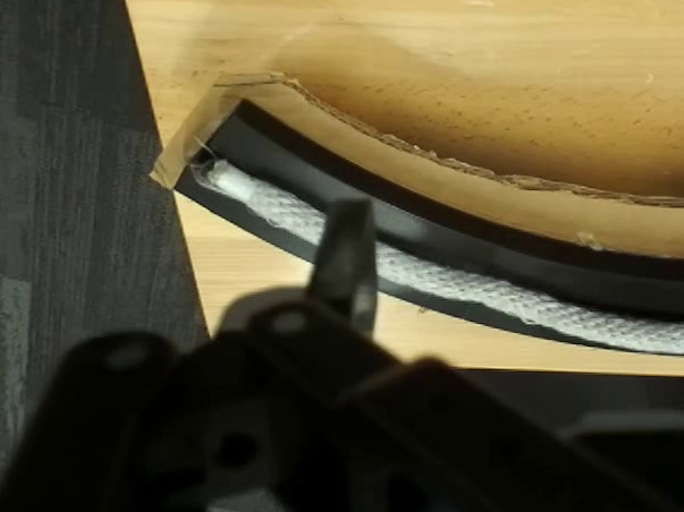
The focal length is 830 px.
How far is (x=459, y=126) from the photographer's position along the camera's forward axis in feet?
1.719

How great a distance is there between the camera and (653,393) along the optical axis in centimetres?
62.9

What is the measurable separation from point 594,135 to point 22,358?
6.129 feet

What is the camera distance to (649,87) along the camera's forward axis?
0.477 meters

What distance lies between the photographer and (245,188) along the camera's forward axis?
484 mm

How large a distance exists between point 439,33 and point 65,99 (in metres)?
1.264

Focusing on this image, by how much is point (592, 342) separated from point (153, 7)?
1.142 feet

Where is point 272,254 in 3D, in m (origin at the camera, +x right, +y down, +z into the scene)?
(-0.046, -0.002, 0.590)

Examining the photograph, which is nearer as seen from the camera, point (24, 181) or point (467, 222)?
point (467, 222)

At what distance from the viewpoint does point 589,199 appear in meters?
0.490

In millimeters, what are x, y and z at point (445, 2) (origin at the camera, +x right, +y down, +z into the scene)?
(60, -147, 473)

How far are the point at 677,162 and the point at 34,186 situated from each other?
1497 mm

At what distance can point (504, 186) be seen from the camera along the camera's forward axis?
49.0 cm

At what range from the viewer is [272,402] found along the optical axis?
0.351 ft

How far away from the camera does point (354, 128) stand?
1.579ft

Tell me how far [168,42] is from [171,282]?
4.449 ft

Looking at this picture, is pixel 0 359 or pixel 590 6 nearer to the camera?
pixel 590 6

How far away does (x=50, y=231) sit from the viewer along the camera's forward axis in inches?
72.25

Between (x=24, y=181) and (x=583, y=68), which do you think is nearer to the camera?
(x=583, y=68)

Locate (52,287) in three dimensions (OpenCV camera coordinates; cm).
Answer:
(-61.1, 6.3, 193.9)

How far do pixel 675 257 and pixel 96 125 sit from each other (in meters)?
1.319
